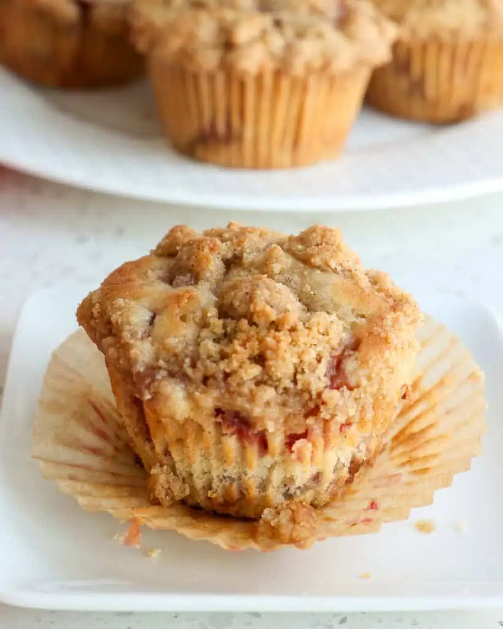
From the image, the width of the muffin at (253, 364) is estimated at 7.6 cm.
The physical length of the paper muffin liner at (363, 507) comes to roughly 10.8 cm.
